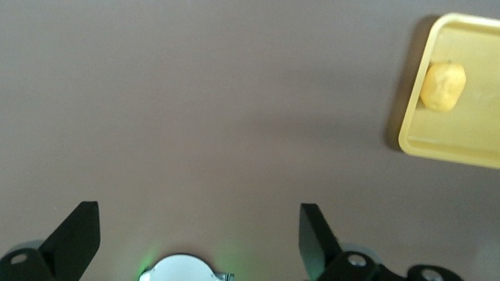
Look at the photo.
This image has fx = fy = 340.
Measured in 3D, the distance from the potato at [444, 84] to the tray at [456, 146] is 5.4 in.
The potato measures 2.4 in across.
